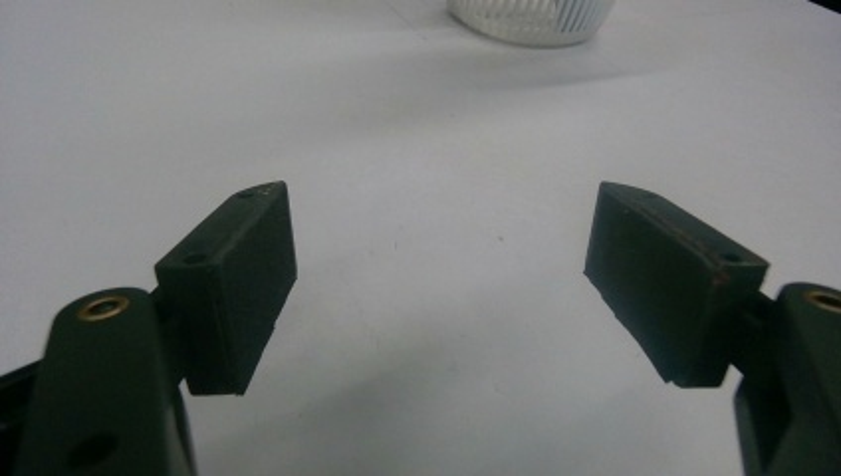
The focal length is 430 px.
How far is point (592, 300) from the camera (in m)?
0.16
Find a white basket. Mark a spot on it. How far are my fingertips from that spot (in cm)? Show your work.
Where the fingertips would meet: pixel (439, 219), depth ≈ 10.8 cm
White basket: pixel (526, 22), depth ≈ 28.9 cm
Ahead = object depth - fingertip depth = 28.9 - 10.8 = 18.1 cm
Right of the fingertips ≈ 6.6 cm
Down from the fingertips ≈ -14.1 cm
Straight-line distance = sqrt(ahead^2 + right^2 + down^2) = sqrt(18.1^2 + 6.6^2 + (-14.1)^2) = 23.9 cm
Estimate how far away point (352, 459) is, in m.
0.11
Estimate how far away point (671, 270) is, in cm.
8.2
